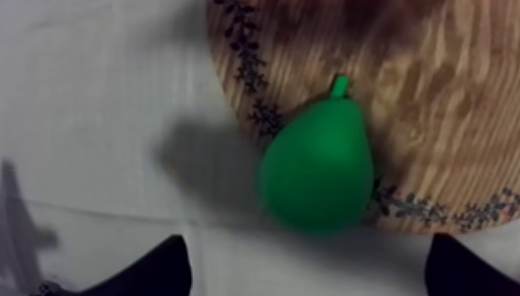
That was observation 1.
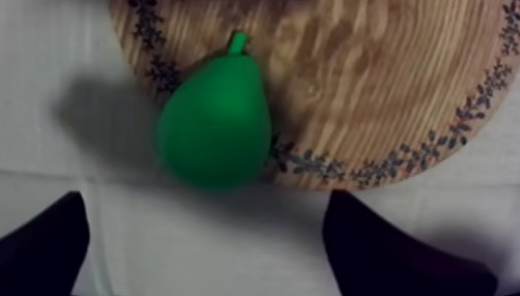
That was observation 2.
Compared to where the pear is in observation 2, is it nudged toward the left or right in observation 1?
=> right
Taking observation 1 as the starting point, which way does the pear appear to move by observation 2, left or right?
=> left
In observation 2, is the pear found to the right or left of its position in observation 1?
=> left
